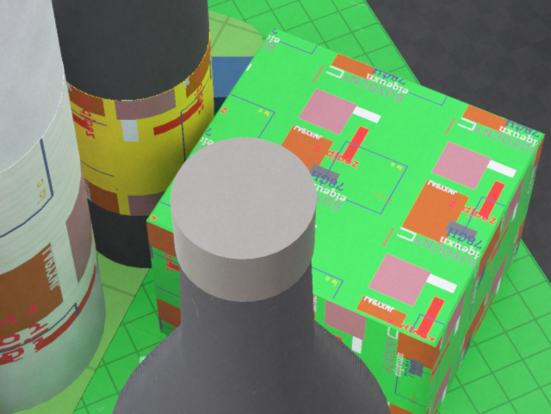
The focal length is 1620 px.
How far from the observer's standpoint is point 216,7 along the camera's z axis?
752 mm

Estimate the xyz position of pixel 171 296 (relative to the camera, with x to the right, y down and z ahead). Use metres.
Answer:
(-0.040, 0.034, 0.626)

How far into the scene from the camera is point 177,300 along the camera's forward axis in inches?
24.68

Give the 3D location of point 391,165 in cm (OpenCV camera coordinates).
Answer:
(4.3, -1.5, 60.0)

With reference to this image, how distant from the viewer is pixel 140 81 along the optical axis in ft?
1.868

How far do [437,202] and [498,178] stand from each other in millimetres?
25

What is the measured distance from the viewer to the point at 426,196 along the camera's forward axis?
0.592 m

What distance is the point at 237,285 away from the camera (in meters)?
0.333

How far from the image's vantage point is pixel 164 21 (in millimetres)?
555

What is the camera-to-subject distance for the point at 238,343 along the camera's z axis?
1.162 feet

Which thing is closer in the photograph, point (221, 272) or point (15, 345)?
point (221, 272)

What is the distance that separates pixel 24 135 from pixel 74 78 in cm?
7.1

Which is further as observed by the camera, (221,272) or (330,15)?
(330,15)

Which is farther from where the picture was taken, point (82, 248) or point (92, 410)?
point (92, 410)

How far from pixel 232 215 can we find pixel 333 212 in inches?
10.26

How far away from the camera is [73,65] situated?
0.569 meters

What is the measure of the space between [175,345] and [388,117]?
0.240 meters

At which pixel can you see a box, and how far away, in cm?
(381, 208), 59.0 cm
